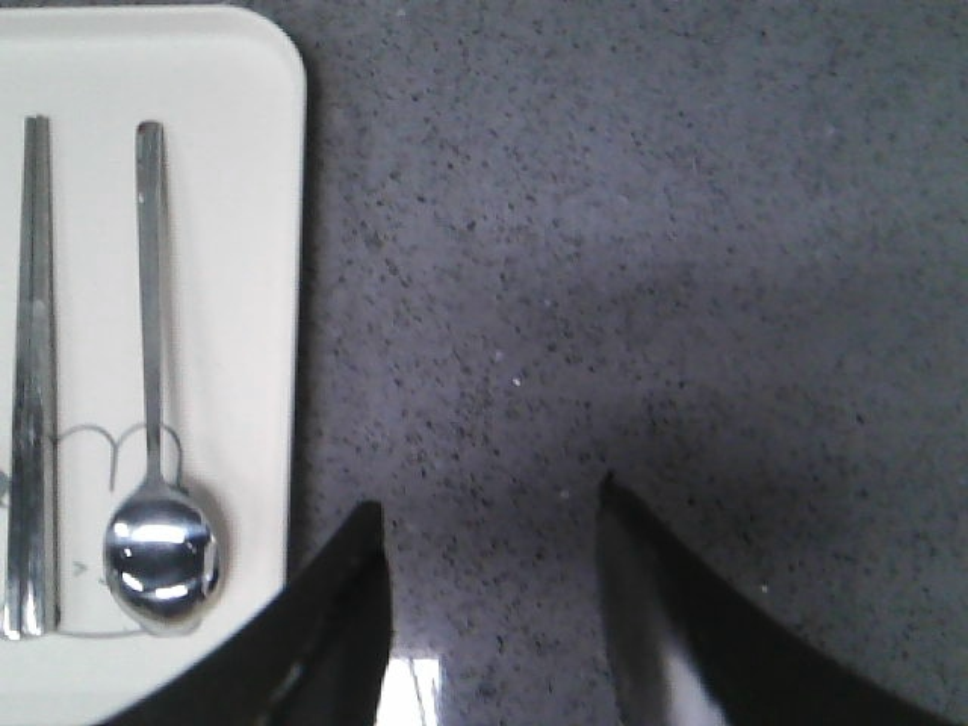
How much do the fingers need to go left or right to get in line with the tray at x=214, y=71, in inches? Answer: Left 4.2 in
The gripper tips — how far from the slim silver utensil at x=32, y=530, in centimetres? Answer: 20.5 cm
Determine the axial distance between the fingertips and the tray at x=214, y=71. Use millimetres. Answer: 210 mm
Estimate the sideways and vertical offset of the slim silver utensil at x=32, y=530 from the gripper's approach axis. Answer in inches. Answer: Left 6.0 in; down 2.9 in
